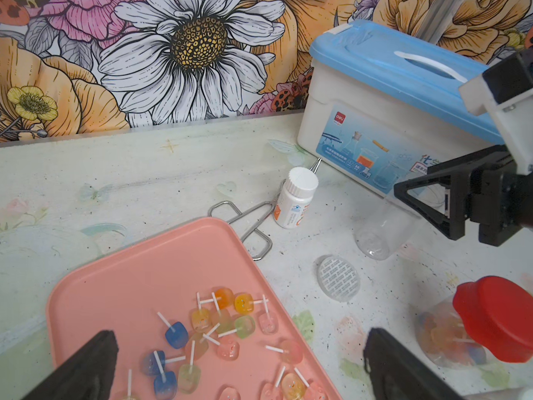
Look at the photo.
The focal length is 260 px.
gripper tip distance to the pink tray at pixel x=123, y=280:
26.2 centimeters.
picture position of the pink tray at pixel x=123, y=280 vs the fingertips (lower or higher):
Higher.
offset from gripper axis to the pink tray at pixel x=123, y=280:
14.5 centimeters to the left and 13.3 centimeters down.
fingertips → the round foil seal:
29.1 centimeters.
